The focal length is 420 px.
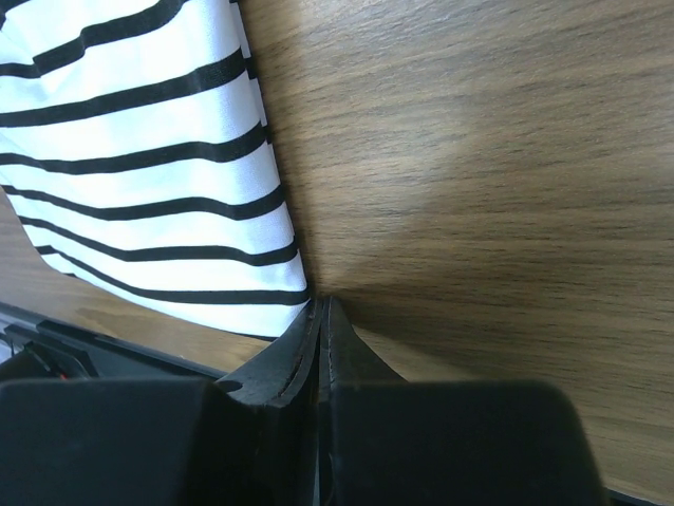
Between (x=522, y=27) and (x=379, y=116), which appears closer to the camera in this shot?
(x=522, y=27)

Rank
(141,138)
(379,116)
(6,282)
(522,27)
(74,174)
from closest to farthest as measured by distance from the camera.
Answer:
(522,27) < (379,116) < (141,138) < (74,174) < (6,282)

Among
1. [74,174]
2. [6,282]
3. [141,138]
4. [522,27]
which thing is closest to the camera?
[522,27]

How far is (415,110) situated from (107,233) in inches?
6.06

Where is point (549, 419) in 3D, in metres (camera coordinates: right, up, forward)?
(0.016, -0.013, 0.032)

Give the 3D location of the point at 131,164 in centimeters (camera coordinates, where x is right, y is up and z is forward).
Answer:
(-7.4, 3.2, 15.1)

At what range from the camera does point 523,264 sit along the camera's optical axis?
4.12 inches

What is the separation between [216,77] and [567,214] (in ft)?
0.305

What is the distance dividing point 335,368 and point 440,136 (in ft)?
0.193

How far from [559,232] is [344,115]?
6.0cm

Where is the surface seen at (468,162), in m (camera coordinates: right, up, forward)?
(0.031, 0.022, 0.099)

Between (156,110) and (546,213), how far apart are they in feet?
0.375

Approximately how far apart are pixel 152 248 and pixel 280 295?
0.214 feet

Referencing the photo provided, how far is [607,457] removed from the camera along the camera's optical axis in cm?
12.1

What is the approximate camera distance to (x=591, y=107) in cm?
8.1

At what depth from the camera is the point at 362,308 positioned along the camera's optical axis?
0.473 feet

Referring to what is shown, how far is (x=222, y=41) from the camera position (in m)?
0.106

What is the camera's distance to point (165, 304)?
0.195 meters

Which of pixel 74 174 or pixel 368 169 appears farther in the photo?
pixel 74 174

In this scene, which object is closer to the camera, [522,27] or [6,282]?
[522,27]

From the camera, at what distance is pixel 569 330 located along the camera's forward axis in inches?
4.21

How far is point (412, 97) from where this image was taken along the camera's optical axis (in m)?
0.098

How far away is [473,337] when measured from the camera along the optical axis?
0.410ft
